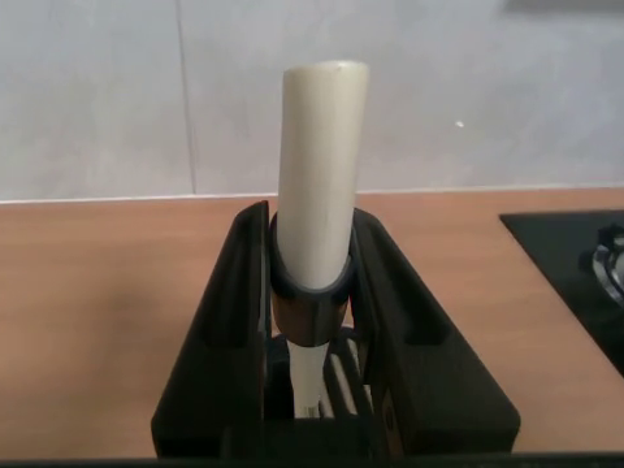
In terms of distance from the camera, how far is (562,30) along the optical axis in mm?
640

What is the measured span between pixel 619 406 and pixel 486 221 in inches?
12.99

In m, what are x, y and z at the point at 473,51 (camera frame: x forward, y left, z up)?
(0.632, -0.233, 0.265)

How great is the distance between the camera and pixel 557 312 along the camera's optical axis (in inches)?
24.25

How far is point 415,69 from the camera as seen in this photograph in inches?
24.84

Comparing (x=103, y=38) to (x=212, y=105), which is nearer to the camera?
(x=103, y=38)

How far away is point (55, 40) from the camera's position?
0.50m

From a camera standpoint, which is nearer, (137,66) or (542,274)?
(137,66)

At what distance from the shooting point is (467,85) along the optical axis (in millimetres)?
668

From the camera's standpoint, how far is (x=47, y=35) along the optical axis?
49.2cm

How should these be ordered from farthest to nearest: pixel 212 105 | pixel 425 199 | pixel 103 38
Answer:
pixel 425 199, pixel 212 105, pixel 103 38

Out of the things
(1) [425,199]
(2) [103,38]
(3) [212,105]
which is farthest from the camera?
(1) [425,199]

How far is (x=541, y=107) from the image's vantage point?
28.84 inches

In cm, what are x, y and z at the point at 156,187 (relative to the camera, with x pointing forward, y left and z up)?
(67.4, 25.6, 7.5)

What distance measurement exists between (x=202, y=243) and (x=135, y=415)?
254 mm

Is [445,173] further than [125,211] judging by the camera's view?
Yes

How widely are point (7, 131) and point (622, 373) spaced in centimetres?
88.2

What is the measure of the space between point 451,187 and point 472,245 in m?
0.16

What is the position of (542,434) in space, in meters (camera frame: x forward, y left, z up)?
(0.471, -0.249, -0.219)

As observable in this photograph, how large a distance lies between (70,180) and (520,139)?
764mm

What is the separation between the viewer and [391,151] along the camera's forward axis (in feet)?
2.39

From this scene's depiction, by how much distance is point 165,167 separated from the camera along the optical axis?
25.76 inches

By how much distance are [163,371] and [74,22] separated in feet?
1.41
